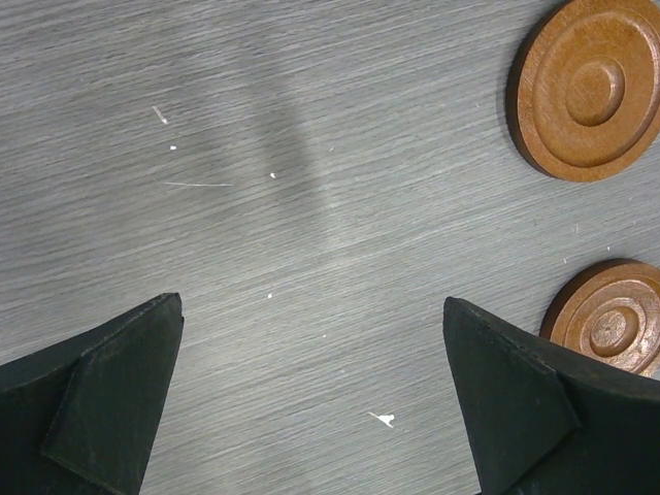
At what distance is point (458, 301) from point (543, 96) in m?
0.187

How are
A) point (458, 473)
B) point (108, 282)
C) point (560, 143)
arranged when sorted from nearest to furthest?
point (108, 282) → point (560, 143) → point (458, 473)

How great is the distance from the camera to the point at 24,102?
0.715 feet

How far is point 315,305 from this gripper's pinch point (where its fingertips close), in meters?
0.134

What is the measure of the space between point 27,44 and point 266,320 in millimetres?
192

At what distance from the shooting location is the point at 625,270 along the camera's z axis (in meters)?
0.312

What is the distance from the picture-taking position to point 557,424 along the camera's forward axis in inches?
3.14

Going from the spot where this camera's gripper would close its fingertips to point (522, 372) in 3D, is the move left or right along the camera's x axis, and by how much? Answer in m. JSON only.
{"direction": "right", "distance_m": 0.046}

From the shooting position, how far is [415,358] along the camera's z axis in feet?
1.012

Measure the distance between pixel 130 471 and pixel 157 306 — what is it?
0.043 meters

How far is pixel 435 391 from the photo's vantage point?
320 millimetres

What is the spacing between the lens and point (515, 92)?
262mm

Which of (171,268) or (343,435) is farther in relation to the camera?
(343,435)

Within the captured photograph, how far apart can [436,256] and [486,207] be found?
1.74 inches

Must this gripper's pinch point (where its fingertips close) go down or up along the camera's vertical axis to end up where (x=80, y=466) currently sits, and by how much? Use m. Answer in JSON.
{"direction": "down", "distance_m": 0.024}

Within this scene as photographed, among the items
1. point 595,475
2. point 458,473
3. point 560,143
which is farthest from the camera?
point 458,473

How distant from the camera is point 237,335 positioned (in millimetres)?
276

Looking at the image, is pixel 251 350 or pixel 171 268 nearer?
pixel 171 268

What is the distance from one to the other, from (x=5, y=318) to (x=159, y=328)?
0.178 m

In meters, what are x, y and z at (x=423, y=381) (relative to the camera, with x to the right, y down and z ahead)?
(0.066, 0.094, 0.315)

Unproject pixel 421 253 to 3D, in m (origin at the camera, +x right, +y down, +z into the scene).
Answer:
(0.058, 0.004, 0.288)

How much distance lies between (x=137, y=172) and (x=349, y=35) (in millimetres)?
137

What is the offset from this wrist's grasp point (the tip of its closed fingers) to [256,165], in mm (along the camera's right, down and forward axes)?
(-35, -65, 102)

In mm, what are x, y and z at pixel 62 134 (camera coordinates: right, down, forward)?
(-138, -58, 225)

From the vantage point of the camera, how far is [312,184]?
26.1 centimetres

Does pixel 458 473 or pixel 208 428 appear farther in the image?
pixel 458 473

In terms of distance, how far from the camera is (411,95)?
25.9cm
